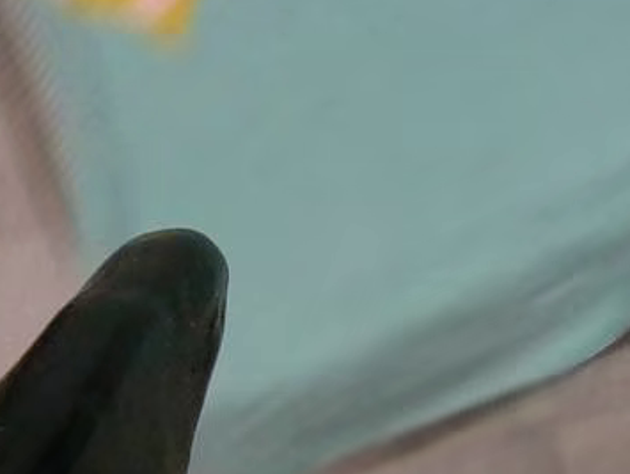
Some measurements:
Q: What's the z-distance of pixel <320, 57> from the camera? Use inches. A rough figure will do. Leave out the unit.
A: 12
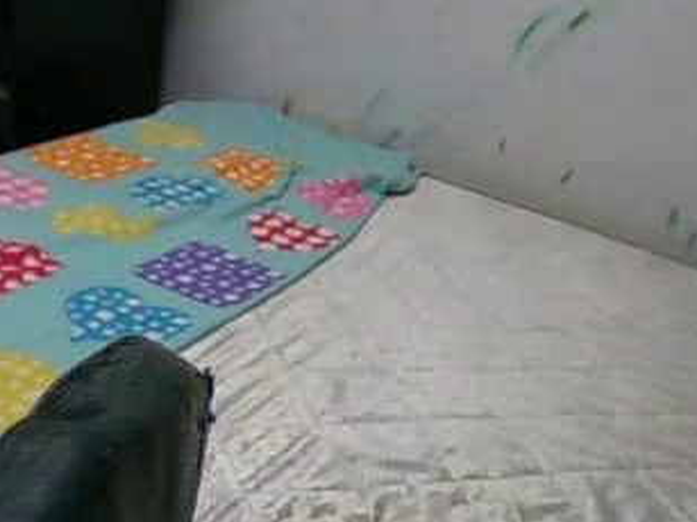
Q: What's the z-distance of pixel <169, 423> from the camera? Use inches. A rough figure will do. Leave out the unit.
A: 3
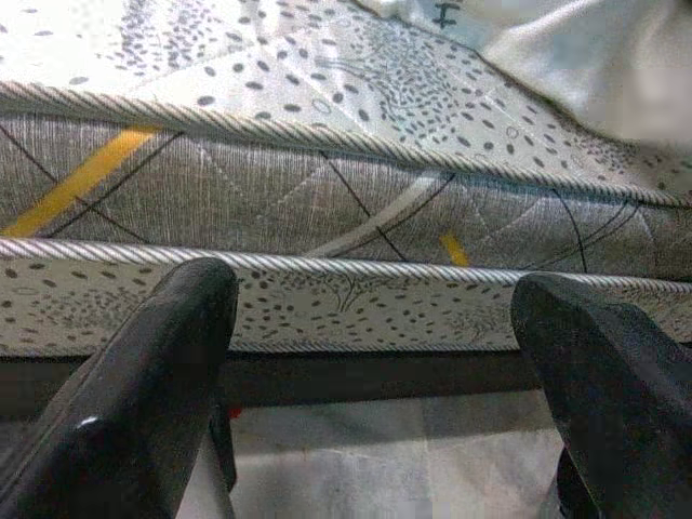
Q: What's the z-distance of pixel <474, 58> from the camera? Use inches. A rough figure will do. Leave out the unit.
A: 11
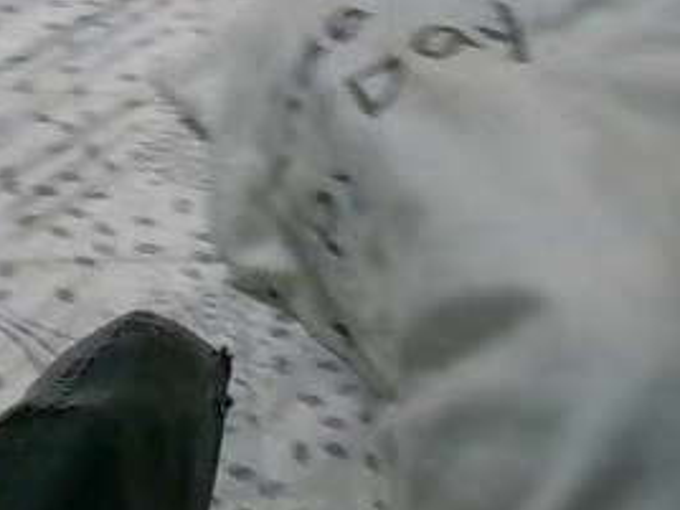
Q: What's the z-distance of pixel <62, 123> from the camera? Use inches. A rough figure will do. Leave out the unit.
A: 17
